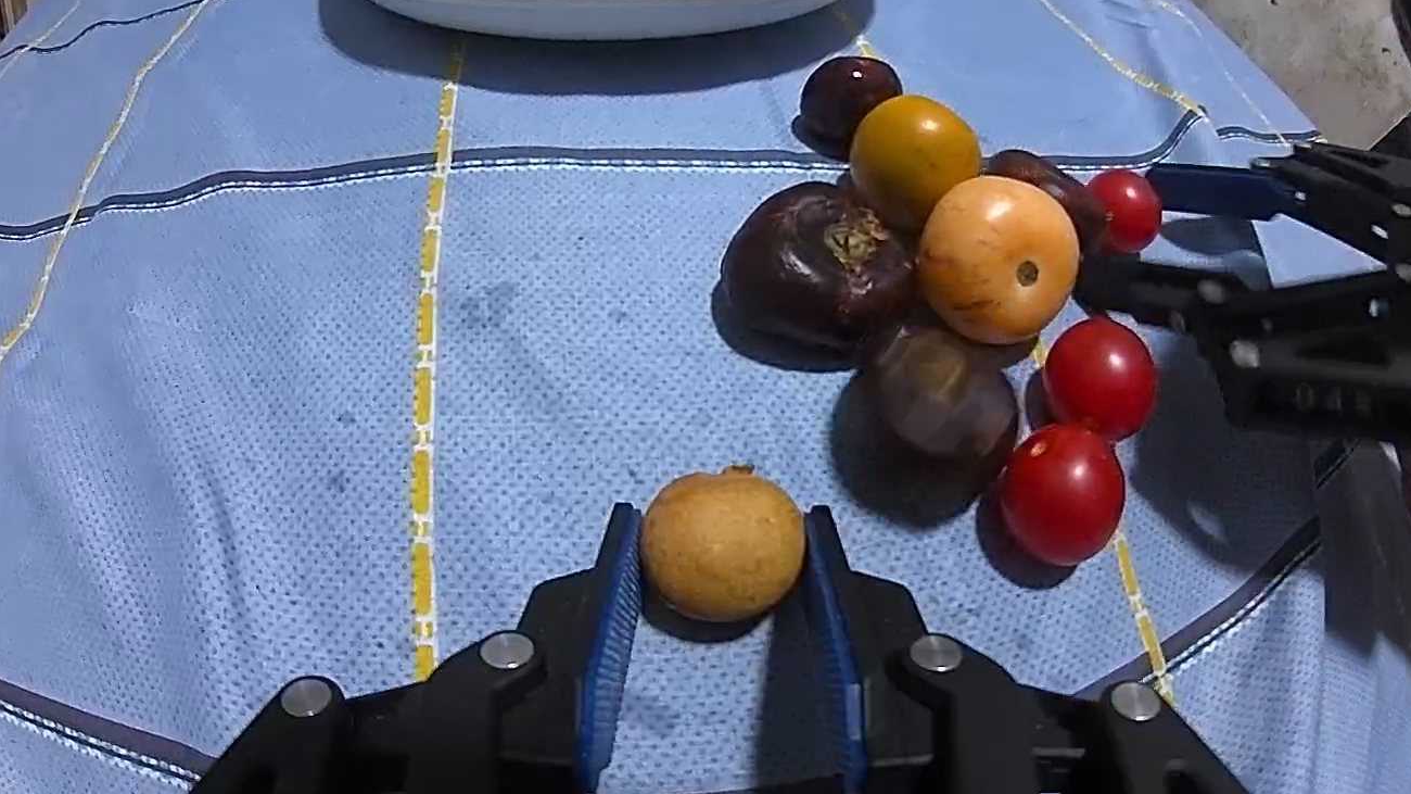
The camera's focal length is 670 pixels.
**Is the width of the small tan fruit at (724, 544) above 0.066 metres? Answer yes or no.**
no

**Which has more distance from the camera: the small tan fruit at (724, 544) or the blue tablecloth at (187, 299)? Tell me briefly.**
It would be the blue tablecloth.

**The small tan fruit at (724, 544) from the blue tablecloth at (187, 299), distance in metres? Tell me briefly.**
roughly 0.160 metres

